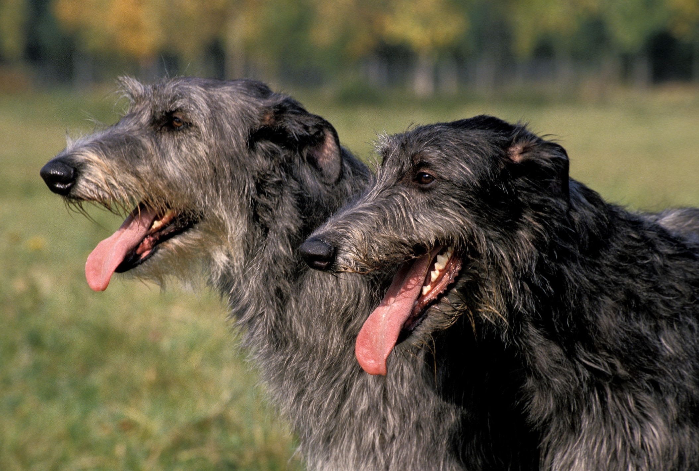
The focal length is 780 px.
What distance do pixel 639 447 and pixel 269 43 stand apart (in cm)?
4045

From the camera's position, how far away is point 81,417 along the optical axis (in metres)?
5.06

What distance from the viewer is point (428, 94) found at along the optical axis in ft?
127

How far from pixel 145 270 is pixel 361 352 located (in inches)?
51.6

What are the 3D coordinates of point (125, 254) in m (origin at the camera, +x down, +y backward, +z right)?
(0.09, -3.65, -1.05)

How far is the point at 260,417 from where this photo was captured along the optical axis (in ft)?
16.1

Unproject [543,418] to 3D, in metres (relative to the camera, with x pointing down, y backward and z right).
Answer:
(0.71, -3.03, 0.76)

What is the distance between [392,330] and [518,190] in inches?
27.0

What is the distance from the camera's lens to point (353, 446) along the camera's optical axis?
3355 mm

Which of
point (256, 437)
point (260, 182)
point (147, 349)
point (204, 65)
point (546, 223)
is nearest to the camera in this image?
point (546, 223)

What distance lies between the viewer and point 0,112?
112ft

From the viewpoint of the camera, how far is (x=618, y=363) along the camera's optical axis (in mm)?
2902

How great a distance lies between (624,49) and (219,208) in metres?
50.2

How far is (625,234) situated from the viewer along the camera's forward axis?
10.1 feet

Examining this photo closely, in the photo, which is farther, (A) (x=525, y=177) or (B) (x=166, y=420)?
(B) (x=166, y=420)

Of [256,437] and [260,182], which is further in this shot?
[256,437]

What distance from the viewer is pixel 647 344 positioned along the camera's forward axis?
2.95m

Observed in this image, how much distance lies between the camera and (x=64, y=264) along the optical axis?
26.8 feet

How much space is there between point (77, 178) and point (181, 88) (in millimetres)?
644

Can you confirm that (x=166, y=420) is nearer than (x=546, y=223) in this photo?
No

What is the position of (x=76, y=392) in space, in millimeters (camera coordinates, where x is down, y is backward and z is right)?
(1092, -5410, -1901)

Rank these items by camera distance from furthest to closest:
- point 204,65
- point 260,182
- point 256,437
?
point 204,65, point 256,437, point 260,182

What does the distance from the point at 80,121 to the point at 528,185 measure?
2883 cm
